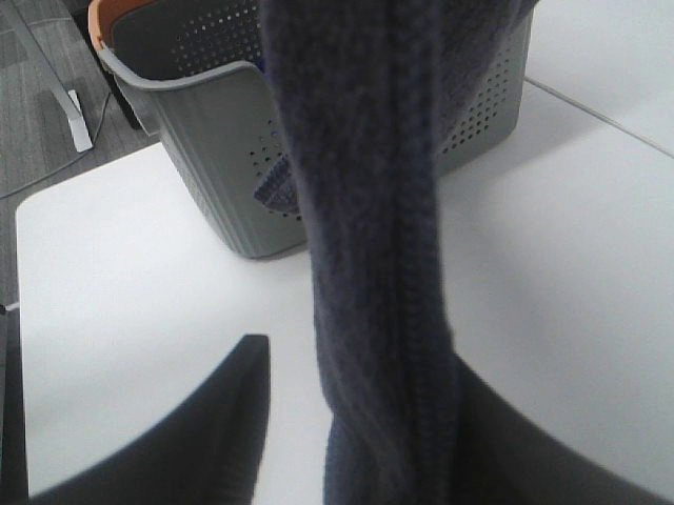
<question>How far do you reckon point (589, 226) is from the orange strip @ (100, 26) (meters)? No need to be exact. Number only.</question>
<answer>0.47</answer>
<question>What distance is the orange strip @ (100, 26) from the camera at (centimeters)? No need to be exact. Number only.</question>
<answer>48</answer>
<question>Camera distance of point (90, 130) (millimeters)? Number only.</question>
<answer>2108</answer>
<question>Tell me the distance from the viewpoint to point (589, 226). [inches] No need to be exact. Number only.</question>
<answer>18</answer>
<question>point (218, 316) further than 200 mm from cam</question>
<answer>yes</answer>
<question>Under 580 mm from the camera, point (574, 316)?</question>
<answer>yes</answer>
